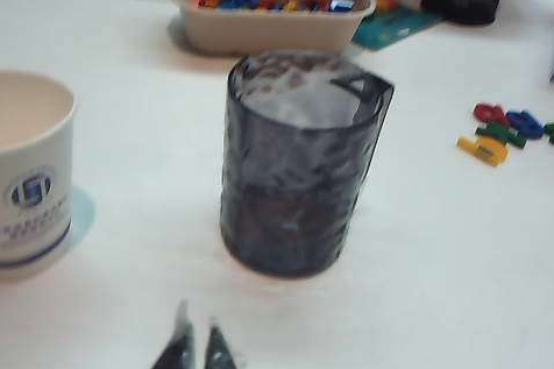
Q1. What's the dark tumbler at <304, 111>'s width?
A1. Something like 70 millimetres.

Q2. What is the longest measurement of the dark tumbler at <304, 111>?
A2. Approximately 121 millimetres.

